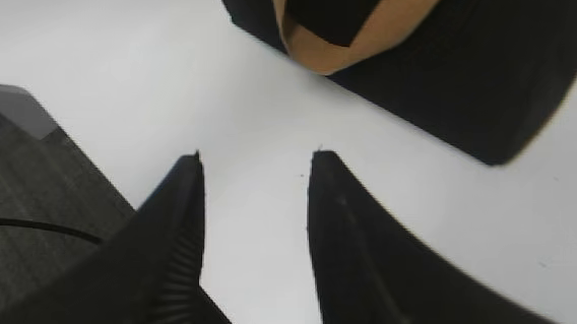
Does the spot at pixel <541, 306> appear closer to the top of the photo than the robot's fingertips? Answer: no
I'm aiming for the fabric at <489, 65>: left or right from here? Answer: right
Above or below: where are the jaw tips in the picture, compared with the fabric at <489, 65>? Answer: below
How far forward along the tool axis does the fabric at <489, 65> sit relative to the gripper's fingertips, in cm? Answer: 14
